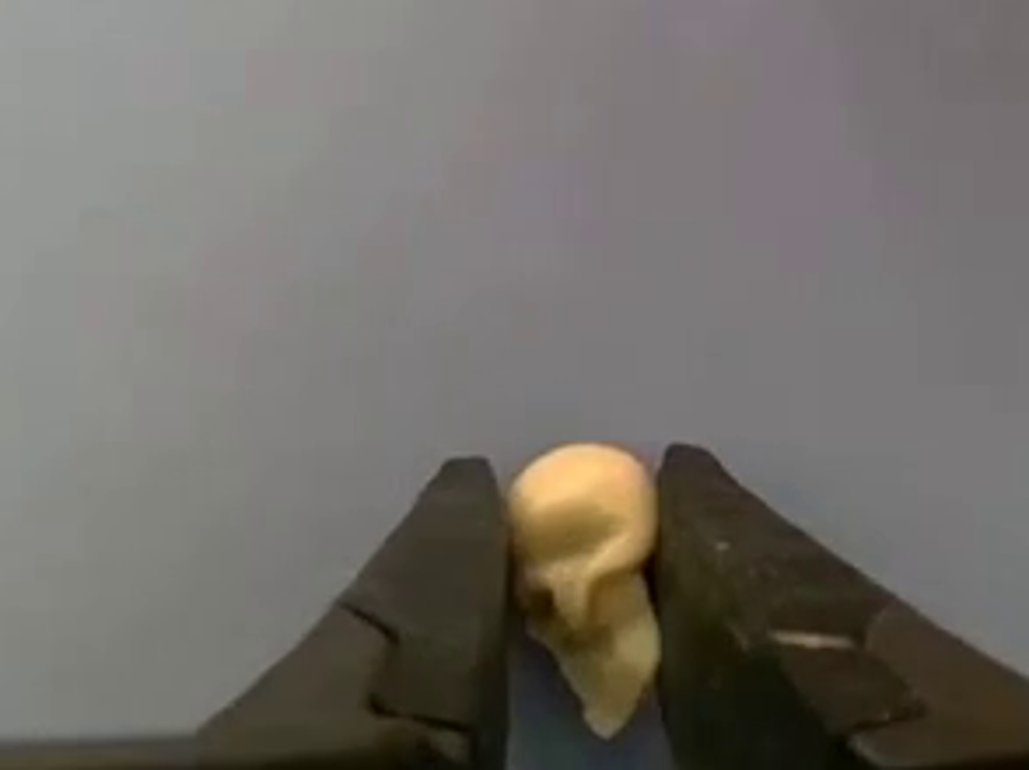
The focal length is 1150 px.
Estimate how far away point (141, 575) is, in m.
0.110
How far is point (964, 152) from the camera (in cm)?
11.6
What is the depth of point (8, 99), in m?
0.128
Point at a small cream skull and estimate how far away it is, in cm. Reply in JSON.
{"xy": [582, 495], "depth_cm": 9.4}
